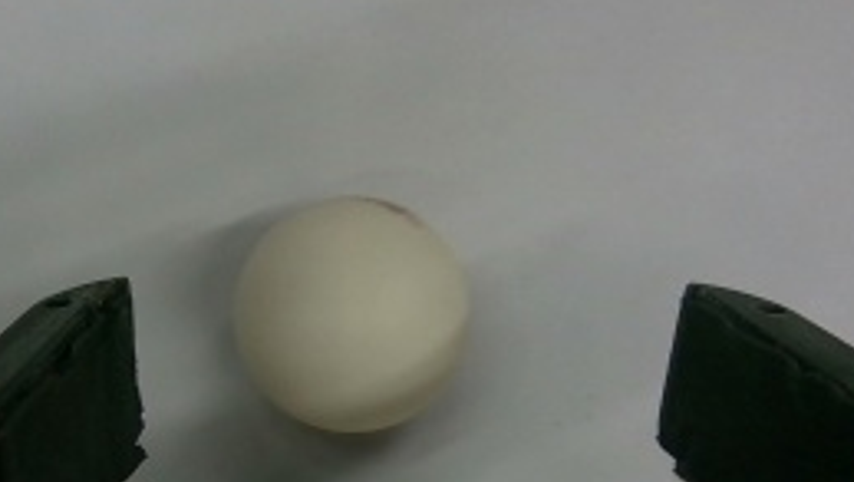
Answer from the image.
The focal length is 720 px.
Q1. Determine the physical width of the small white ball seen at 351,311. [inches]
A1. 1.5 in

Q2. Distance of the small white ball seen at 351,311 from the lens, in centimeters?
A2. 10.6 cm

